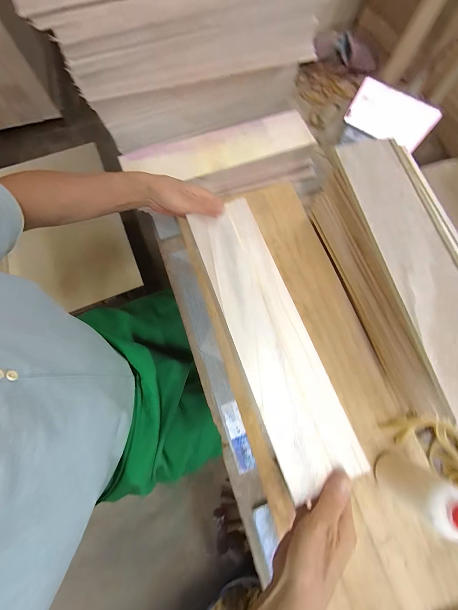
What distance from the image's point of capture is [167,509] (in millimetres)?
918

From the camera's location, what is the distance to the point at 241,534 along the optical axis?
81.9cm

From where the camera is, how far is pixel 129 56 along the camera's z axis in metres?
0.292

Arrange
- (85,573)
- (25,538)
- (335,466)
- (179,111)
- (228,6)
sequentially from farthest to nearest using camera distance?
(85,573) > (179,111) > (228,6) > (335,466) > (25,538)

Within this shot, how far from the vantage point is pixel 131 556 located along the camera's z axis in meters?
0.852

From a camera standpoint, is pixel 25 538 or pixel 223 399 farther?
pixel 223 399

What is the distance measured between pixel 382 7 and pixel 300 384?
3.253ft

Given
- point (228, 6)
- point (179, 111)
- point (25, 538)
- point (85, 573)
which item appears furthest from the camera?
point (85, 573)

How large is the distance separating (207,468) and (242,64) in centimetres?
123.4

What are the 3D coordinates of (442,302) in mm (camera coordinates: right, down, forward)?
(256, -3, 262)

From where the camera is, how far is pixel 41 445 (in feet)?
0.593

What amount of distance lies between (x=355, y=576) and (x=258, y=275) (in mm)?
432

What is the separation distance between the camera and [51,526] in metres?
0.170

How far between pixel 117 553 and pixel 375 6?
1962mm

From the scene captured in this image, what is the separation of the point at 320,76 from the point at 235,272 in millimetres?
632

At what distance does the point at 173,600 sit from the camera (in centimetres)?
78.0

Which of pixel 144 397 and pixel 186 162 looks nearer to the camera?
pixel 144 397

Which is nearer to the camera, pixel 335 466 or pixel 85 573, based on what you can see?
pixel 335 466

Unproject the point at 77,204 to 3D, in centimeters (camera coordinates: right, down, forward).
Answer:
(-22.3, -14.9, 32.3)

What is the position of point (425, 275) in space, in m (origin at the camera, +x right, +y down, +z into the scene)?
(0.243, -0.037, 0.270)

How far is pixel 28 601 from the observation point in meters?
0.149

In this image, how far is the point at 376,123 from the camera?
0.460 metres

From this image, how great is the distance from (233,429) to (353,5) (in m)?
1.107
